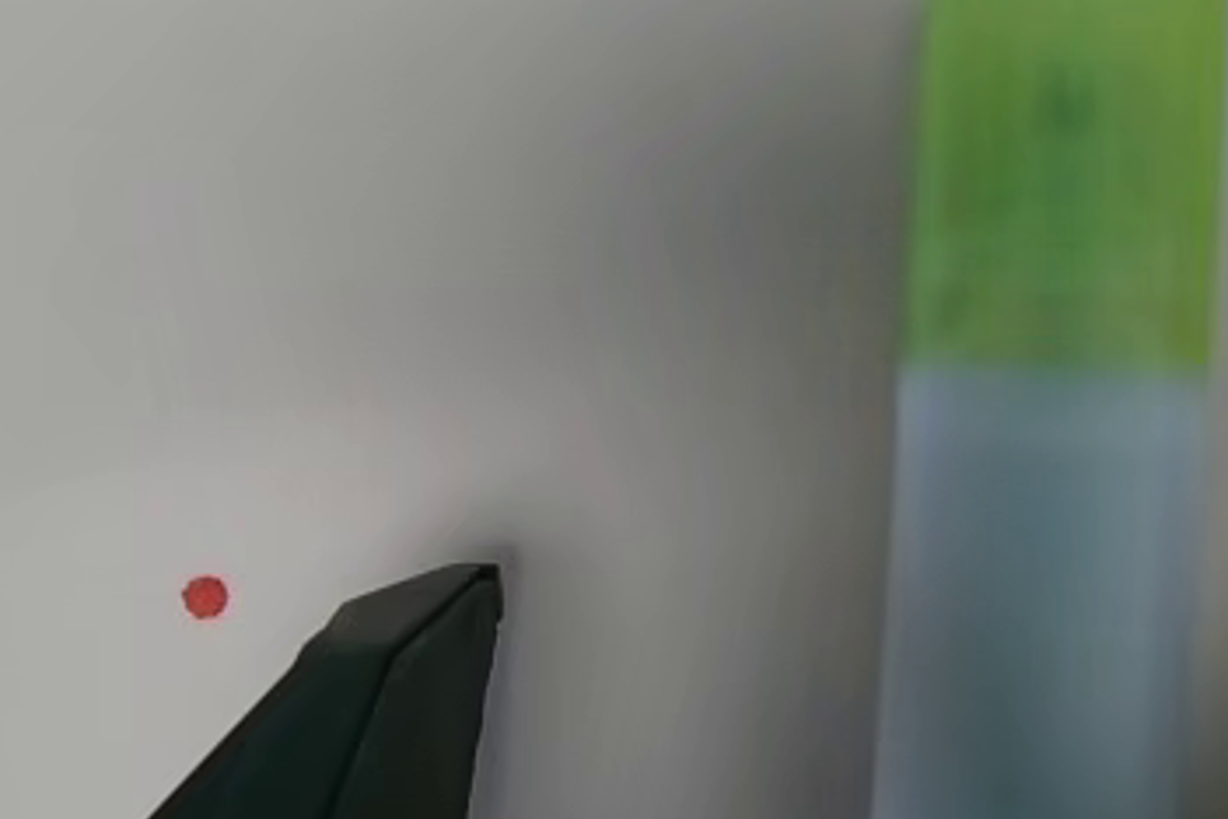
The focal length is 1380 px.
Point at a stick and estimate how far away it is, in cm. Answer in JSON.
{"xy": [1051, 579], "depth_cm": 10.8}
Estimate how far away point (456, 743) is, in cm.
10.9
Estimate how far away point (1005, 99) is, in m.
0.11
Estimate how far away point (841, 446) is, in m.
0.12
